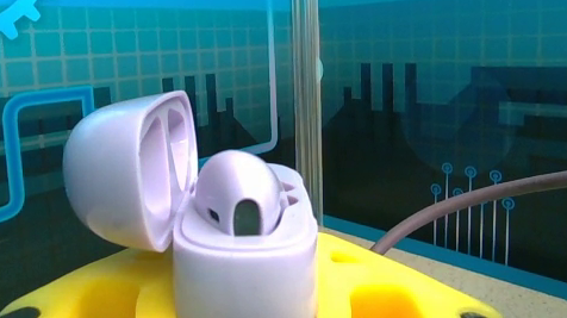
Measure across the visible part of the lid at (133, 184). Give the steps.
True size ~ 2.3 cm
Opposite edges: (121, 103), (144, 249)
Apparent size = sqrt((144 - 121)**2 + (249 - 103)**2) = 148 px
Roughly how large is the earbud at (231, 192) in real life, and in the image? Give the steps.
True size ~ 1.3 cm
Opposite edges: (195, 187), (280, 199)
Apparent size = sqrt((280 - 195)**2 + (199 - 187)**2) = 86 px
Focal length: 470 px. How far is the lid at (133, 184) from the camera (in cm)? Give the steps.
Distance = focal length * true size / apparent size = 470 * 2.3 / 148 = 7.3 cm
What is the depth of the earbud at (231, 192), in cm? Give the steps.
Distance = focal length * true size / apparent size = 470 * 1.3 / 86 = 7.1 cm
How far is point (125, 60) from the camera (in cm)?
67.1
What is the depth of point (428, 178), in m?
0.77
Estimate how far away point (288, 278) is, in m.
0.06
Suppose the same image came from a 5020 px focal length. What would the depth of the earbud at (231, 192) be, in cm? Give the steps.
Distance = focal length * true size / apparent size = 5020 * 1.3 / 86 = 75.9 cm
